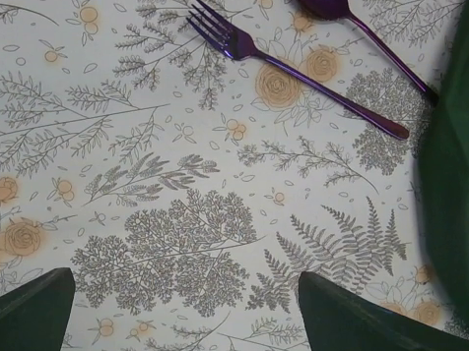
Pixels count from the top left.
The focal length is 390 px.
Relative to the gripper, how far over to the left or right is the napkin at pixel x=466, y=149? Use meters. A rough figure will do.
My estimate is 0.23 meters right.
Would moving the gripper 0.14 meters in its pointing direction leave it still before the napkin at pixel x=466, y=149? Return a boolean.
true
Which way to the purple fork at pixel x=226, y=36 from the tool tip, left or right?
Right, no doubt.
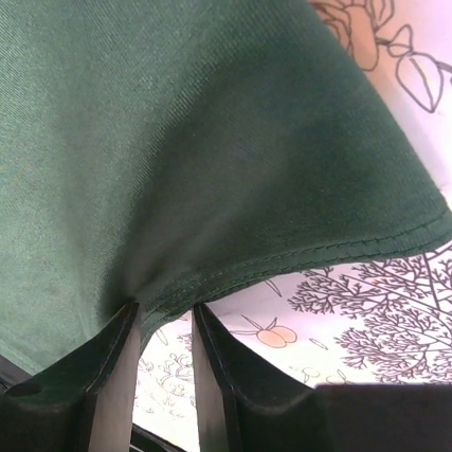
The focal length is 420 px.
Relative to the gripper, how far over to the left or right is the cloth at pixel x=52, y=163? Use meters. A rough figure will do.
My estimate is 0.03 meters left.
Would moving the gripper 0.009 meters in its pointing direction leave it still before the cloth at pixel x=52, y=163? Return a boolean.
true
